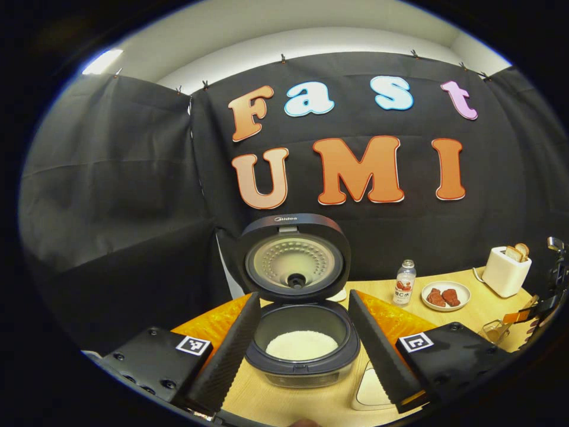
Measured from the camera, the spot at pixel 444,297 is 43.4 centimetres away.
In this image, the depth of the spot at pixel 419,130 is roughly 55.4 centimetres.
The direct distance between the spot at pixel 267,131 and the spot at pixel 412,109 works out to 67.9 centimetres.
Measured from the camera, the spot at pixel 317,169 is 78.9 centimetres away.
